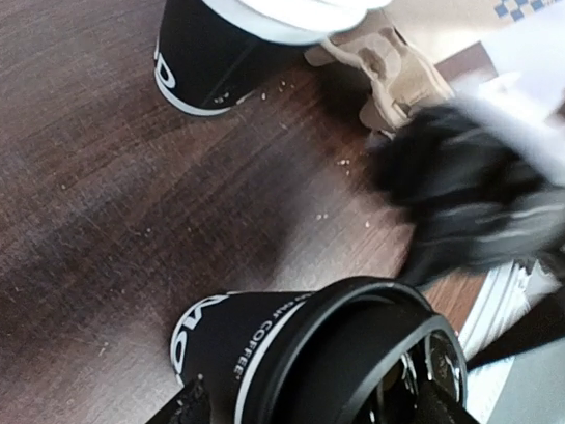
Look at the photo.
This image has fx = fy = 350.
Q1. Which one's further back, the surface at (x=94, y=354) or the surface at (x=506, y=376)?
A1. The surface at (x=506, y=376)

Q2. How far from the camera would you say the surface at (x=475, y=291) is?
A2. 321 millimeters

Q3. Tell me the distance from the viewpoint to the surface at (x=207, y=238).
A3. 194 millimeters

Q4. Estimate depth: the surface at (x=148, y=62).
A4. 192 millimeters

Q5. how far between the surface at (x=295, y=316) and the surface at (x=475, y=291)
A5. 304 millimeters

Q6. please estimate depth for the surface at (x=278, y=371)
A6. 84 millimeters

